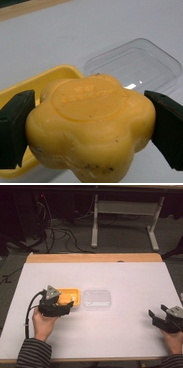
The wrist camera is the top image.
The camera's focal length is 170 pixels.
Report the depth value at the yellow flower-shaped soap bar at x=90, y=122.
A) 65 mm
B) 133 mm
A
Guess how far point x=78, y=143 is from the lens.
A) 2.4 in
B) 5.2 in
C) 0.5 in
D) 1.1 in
A
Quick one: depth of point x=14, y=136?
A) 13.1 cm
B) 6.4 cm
B
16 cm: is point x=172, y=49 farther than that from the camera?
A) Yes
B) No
A
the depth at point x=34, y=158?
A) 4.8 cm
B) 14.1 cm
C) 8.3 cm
B
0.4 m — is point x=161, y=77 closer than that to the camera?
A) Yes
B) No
A
